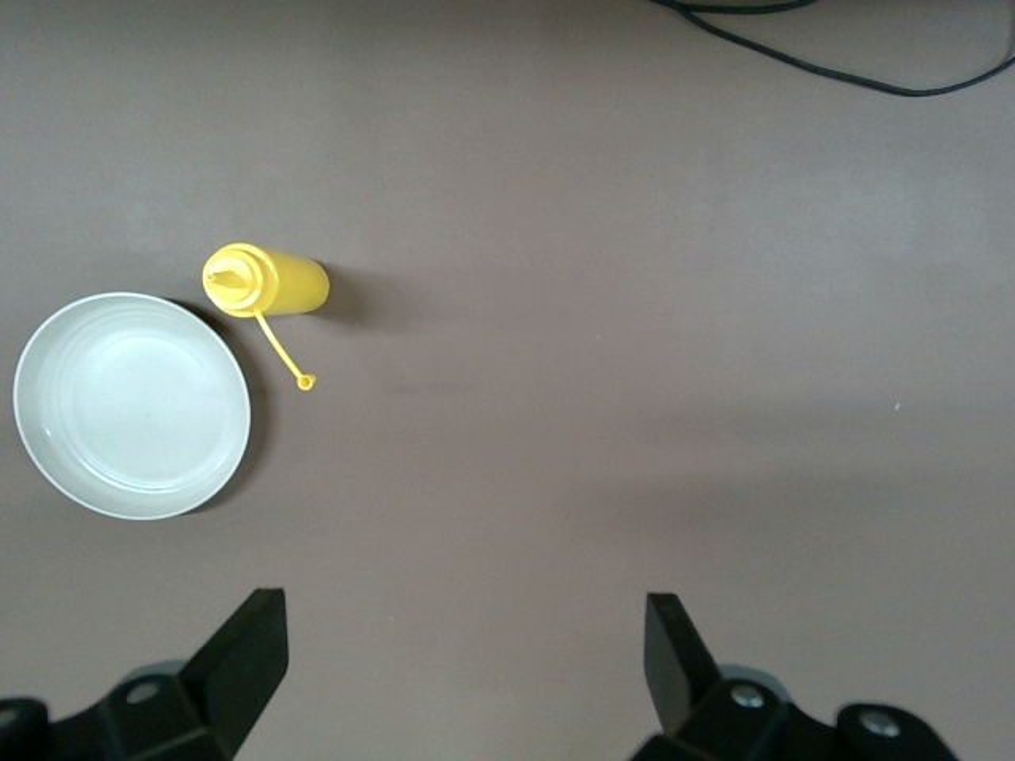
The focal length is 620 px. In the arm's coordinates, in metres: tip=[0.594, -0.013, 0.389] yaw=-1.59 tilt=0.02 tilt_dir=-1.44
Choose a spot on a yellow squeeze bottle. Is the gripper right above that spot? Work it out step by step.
Yellow squeeze bottle: at (251, 281)
Where the gripper would land: (488, 401)
Offset right in the image ~ -0.150 m
Offset up in the image ~ 0.101 m
Image right, in the arm's axes = (cos(yaw), sin(yaw)) = (cos(-1.59), sin(-1.59)) = (-0.019, -1.000)
Image up, in the arm's axes = (-sin(yaw), cos(yaw)) = (1.000, -0.019)
Move = offset right * image right + offset up * image up = -0.150 * (-0.019, -1.000) + 0.101 * (1.000, -0.019) = (0.104, 0.148) m
Goal = tip + move = (0.594, -0.013) + (0.104, 0.148) = (0.698, 0.135) m
Distance to move = sqrt(0.104**2 + 0.148**2) = 0.181 m
Lined up (within 0.02 m)? 0.181 >= 0.02, so no
